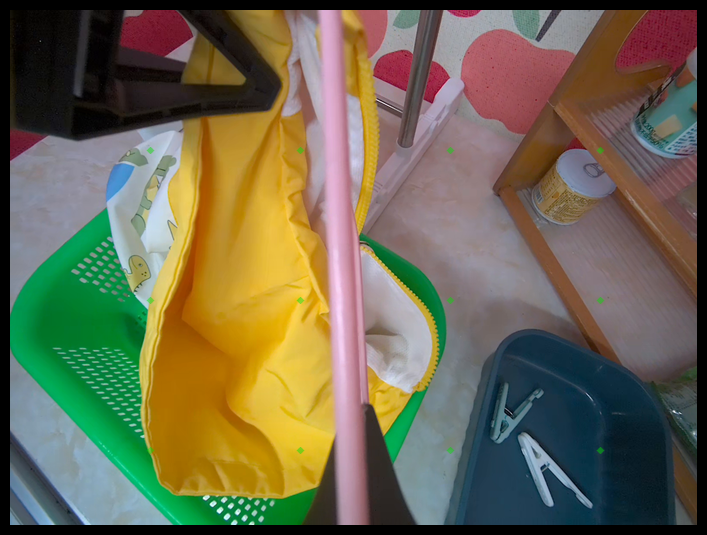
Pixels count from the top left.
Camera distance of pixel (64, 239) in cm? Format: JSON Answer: {"result_cm": 41.3}
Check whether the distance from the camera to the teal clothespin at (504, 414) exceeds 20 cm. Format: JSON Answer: {"result": true}
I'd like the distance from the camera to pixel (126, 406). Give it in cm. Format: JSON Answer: {"result_cm": 26.2}
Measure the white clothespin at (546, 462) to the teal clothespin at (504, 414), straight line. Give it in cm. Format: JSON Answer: {"result_cm": 5.7}
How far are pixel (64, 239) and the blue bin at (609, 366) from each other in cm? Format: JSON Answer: {"result_cm": 70.3}
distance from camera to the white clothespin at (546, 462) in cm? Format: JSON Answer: {"result_cm": 31.0}
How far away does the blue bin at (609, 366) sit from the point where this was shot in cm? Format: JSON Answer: {"result_cm": 30.2}
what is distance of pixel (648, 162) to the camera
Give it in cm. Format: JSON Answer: {"result_cm": 28.6}
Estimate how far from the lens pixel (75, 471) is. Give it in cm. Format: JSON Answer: {"result_cm": 31.0}
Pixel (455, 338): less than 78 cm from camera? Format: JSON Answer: {"result": true}
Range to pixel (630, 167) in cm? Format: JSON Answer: {"result_cm": 28.0}
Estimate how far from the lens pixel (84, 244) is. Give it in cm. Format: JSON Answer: {"result_cm": 30.6}
